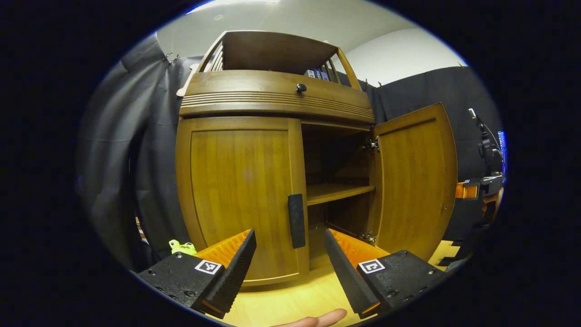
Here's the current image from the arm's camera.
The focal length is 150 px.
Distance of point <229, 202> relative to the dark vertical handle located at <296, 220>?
~12.9 cm
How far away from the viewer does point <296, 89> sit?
~28.7 cm
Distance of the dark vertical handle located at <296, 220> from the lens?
~25.3 cm
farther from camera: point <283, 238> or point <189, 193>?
point <283, 238>
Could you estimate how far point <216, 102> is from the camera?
~22.9 cm
